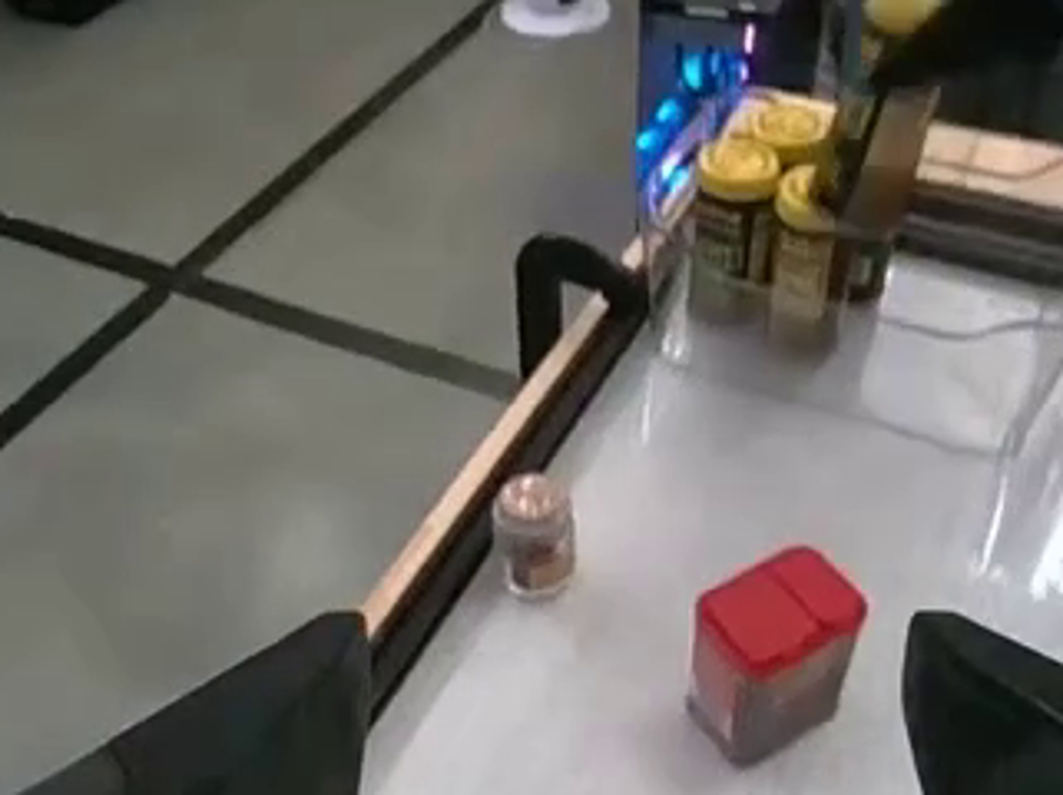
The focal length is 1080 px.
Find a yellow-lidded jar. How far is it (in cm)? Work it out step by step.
Pixel: (736, 167)
Edges: (716, 320), (743, 136)
Span in the image = √((743 - 716)² + (320 - 136)²) = 186 px
Real span ≈ 11.2 cm
Distance = focal length · real span / span in the image = 1080 · 11.2 / 186 = 65.0 cm
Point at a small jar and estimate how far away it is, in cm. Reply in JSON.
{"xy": [531, 508], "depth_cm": 52.9}
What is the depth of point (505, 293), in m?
2.154
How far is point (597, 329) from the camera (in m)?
0.691
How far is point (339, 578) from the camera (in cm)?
167.6
